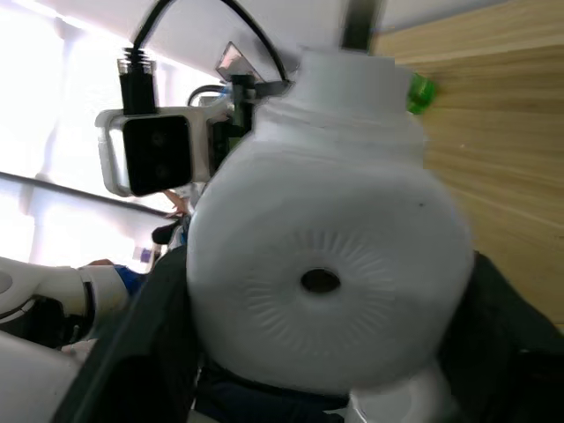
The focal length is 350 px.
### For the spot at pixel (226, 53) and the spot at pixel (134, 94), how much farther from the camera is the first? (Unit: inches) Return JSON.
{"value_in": 28.4}

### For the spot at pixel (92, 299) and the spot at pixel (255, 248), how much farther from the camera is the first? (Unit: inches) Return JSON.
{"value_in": 9.1}

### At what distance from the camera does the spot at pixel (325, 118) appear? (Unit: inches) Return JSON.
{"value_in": 2.5}

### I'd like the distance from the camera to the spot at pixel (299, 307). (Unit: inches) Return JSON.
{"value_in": 2.8}

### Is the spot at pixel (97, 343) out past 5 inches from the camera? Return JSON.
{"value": false}

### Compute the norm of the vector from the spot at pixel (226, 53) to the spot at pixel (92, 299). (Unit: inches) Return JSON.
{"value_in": 30.7}

